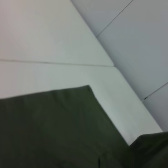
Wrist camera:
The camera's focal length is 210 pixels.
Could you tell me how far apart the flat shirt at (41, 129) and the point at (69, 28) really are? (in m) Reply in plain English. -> A string stretched from the flat shirt at (41, 129) to the point at (69, 28) would measure 0.536 meters.
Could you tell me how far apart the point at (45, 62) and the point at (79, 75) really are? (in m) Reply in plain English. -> A string stretched from the point at (45, 62) to the point at (79, 75) would measure 0.132 meters.
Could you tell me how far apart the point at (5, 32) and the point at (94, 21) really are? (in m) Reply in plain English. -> A string stretched from the point at (5, 32) to the point at (94, 21) would measure 0.590 meters.
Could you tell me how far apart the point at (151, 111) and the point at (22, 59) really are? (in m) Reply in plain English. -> A string stretched from the point at (151, 111) to the point at (22, 59) would measure 0.648 meters.
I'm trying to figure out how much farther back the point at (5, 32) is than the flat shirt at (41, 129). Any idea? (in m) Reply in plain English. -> Taking the flat shirt at (41, 129) as the reference, the point at (5, 32) is farther away by 0.121 meters.
